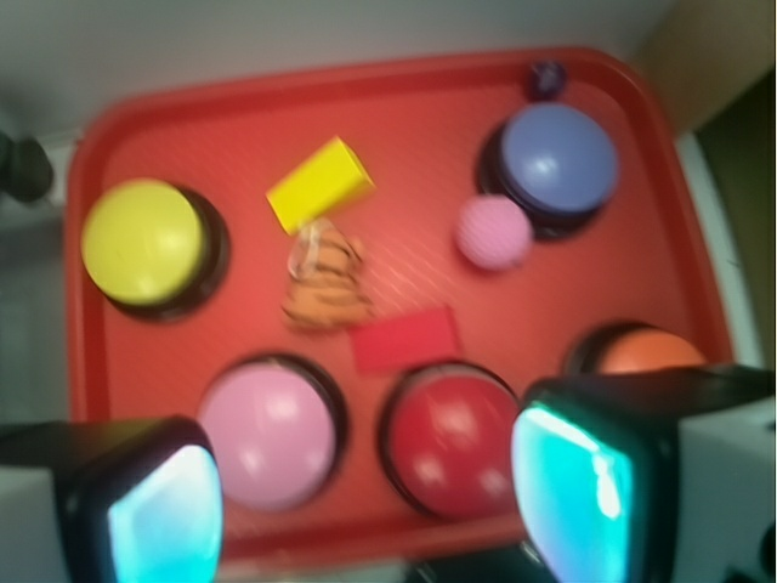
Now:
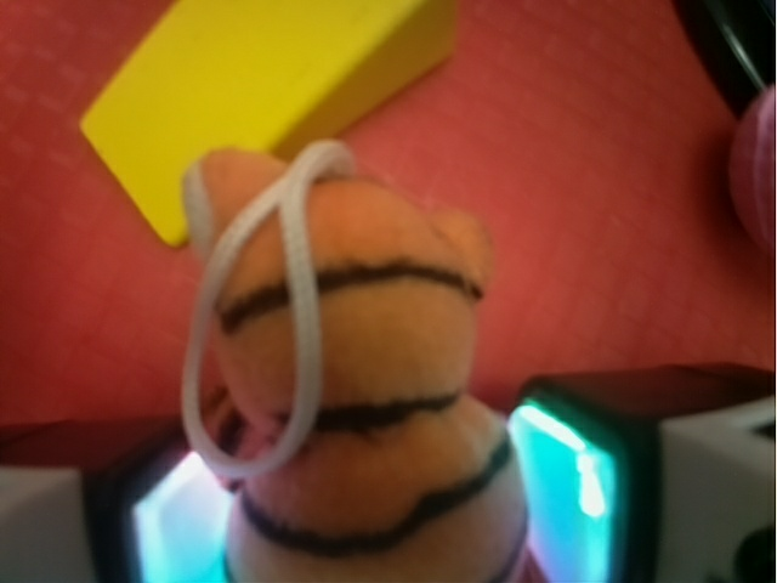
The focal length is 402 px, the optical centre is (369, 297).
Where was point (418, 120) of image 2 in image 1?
[361, 207]
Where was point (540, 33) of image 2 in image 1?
[408, 182]
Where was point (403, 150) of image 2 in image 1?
[354, 215]
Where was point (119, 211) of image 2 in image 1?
[275, 222]
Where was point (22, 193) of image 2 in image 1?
[248, 213]
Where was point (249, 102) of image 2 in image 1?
[312, 201]
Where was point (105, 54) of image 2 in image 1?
[276, 177]
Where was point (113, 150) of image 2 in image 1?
[277, 206]
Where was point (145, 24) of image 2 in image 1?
[288, 170]
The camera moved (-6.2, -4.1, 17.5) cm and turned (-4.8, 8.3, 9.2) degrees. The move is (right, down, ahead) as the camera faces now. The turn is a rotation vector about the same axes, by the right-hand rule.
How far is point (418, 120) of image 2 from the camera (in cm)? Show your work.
In image 1: (361, 207)
Lens distortion: small
Without the rotation = (361, 207) rotated by (4.8, -8.3, -9.2) degrees = (284, 177)
Parallax in x = 284 - 418 = -134 px
Pixels from centre = 284 - 369 = -85 px
Depth = (focal length * move right - pixels from centre * move ahead) / parallax = (402 * (-6.2) - (-85) * 17.5) / (-134) = (-2492.4 - (-1487.5)) / (-134) = -1004.9 / (-134) = 7.5 cm
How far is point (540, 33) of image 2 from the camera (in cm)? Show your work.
In image 1: (408, 182)
Lens distortion: too large to triangulate
Depth: about 8.1 cm
